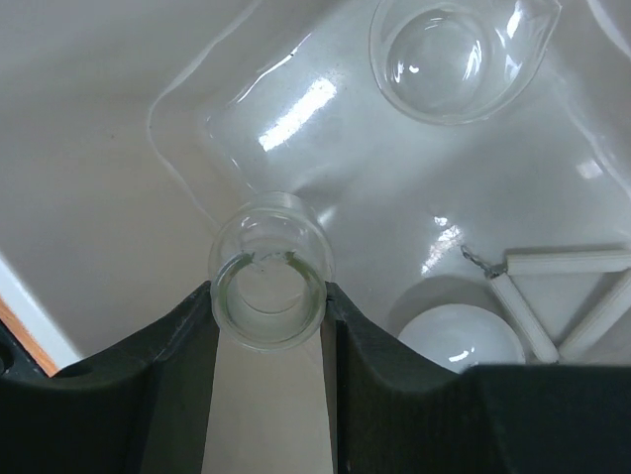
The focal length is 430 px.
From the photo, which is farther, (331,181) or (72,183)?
(331,181)

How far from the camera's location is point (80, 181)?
0.157 meters

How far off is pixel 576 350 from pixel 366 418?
0.223 m

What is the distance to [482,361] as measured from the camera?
0.249m

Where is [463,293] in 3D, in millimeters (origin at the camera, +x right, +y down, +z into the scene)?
(81, 31, 241)

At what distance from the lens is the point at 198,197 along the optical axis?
0.717ft

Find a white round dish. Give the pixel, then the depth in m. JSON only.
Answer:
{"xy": [460, 337], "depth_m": 0.248}

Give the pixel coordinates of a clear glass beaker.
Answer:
(452,59)

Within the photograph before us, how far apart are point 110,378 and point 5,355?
0.331m

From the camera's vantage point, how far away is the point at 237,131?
241mm

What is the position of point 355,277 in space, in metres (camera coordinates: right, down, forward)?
(0.023, 0.023, 0.251)

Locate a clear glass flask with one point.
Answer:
(268, 232)

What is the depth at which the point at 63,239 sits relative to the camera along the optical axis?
0.139 metres

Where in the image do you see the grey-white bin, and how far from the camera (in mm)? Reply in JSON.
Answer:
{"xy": [22, 148], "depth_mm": 139}

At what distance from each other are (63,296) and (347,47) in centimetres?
17.6

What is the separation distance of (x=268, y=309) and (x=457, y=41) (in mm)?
160

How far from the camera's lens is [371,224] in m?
0.241

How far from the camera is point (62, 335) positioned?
0.399 ft

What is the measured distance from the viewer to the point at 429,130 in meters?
0.223

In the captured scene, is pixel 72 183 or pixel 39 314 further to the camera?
pixel 72 183

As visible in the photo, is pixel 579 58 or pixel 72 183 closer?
pixel 72 183
